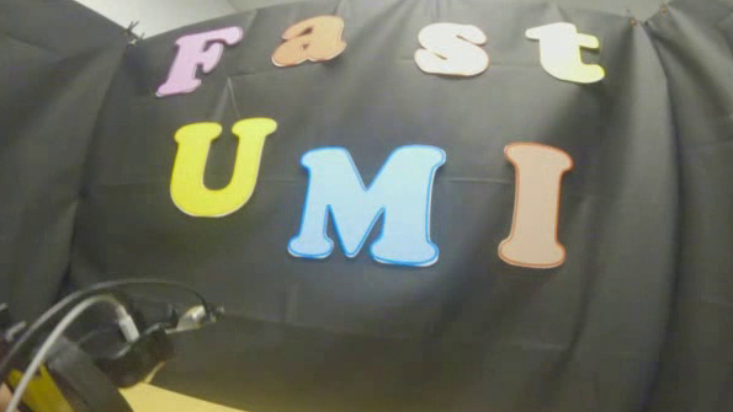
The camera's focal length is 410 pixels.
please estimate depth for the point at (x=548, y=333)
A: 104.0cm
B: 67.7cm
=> B
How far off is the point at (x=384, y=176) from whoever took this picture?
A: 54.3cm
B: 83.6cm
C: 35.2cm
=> B
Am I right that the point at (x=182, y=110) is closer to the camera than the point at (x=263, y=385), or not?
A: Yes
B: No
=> B
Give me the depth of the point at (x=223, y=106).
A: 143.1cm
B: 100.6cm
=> B
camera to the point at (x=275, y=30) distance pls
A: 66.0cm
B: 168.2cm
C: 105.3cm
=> C
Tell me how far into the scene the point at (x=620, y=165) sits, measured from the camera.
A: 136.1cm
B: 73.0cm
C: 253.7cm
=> B
